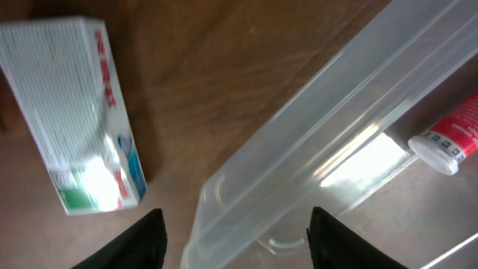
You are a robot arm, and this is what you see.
What left-right shift would put the TCP in line with the white cap located at <427, 149>?
Answer:
Right by 132 millimetres
How far must I push the gripper forward so the fingertips line up with the white cap located at <427, 149>?
Answer:
76 millimetres
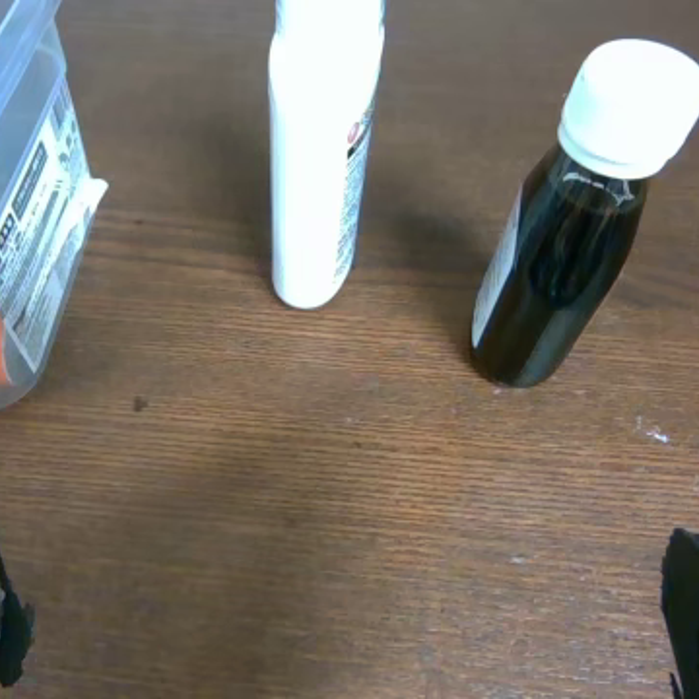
What left-right shift would put the TCP in line with the white cap located at <637, 96>?
Answer:
Right by 77 millimetres
How far must I push the gripper forward so the fingertips line up with the white bottle located at <309, 202>?
Answer:
131 millimetres
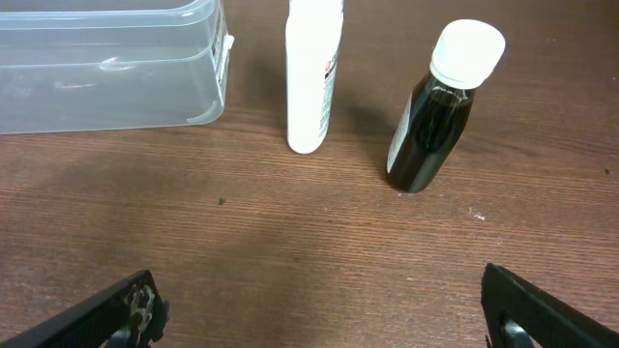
What left-right shift would put the TCP in line with the white bottle located at <323, 38>?
Answer:
Right by 8 millimetres
How far must I push the gripper forward so the fingertips line up with the white cap located at <469, 48>?
Answer:
89 millimetres
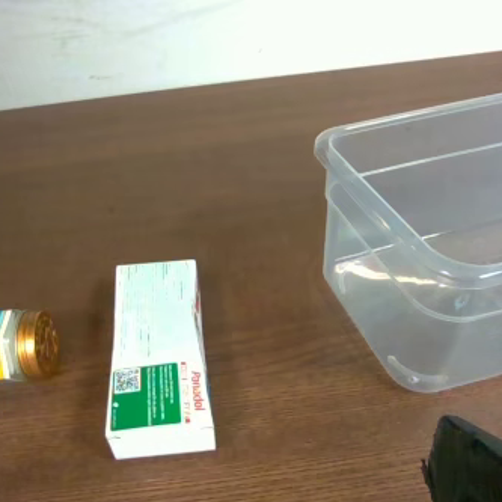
What left-right shift would put the TCP in line with the white-and-green carton located at <160, 412>?
Answer:
Left by 18 millimetres
How far must I push the gripper forward so the fingertips line up with the white-and-green carton located at <160, 412>?
Answer:
111 millimetres
